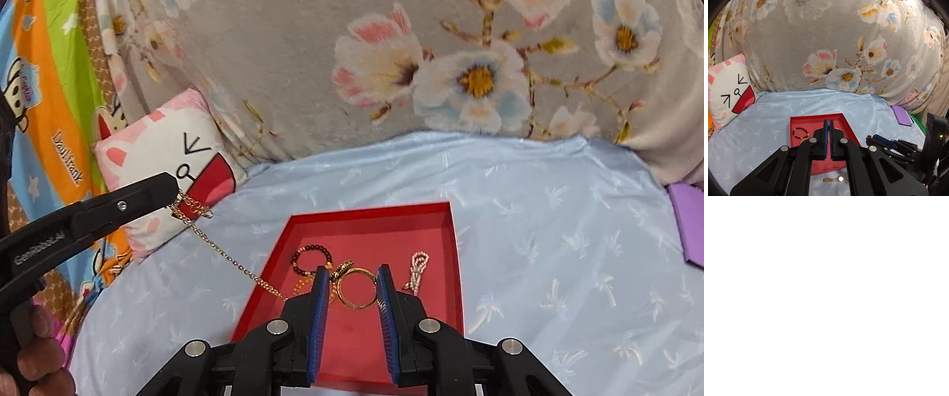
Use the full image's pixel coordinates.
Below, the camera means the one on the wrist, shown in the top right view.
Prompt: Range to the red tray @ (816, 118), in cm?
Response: I'd say 40.6cm.

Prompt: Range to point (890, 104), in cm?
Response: I'd say 65.0cm.

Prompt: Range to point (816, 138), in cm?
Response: I'd say 8.0cm.

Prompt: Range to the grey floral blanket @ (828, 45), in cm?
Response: I'd say 39.3cm.

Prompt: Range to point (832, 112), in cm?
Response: I'd say 47.8cm.

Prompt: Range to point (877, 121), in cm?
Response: I'd say 48.2cm.

